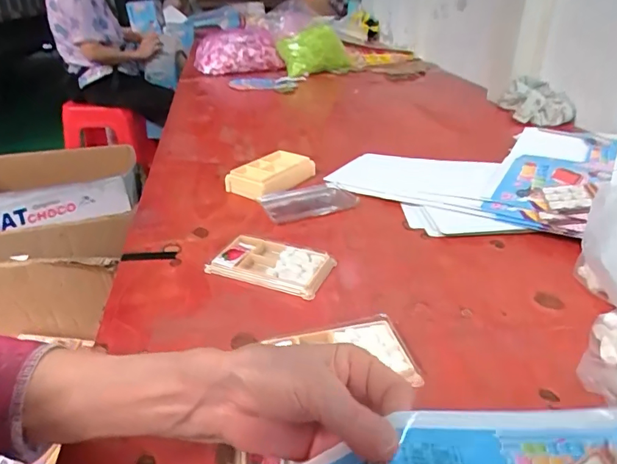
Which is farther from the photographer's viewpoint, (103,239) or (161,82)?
(161,82)

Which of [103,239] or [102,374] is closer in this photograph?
[102,374]

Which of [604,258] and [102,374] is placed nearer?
[102,374]

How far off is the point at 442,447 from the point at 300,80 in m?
1.366

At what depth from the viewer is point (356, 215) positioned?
681 millimetres

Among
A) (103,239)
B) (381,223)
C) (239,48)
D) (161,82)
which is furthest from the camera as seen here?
(161,82)

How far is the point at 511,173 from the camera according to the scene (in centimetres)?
72.9

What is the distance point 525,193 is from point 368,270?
0.286 meters

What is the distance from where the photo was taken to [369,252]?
1.978 feet

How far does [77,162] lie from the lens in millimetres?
1744

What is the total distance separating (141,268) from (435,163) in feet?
1.854

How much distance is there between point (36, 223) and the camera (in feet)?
4.754

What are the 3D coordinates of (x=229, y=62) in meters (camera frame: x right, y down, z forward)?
(-0.278, -0.596, 1.620)

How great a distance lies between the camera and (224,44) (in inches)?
61.98

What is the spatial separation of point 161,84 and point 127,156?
26.68 inches

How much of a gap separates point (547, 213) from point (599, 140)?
0.309 meters

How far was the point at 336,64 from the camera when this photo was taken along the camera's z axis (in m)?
1.558

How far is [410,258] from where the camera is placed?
569mm

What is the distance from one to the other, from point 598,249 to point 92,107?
2.250m

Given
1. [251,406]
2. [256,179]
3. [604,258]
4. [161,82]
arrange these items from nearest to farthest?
1. [251,406]
2. [604,258]
3. [256,179]
4. [161,82]

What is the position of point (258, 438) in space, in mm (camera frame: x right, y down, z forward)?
(-27, 111, 247)

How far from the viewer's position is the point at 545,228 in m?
0.610

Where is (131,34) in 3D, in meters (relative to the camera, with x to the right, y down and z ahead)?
(-0.880, -0.980, 2.285)
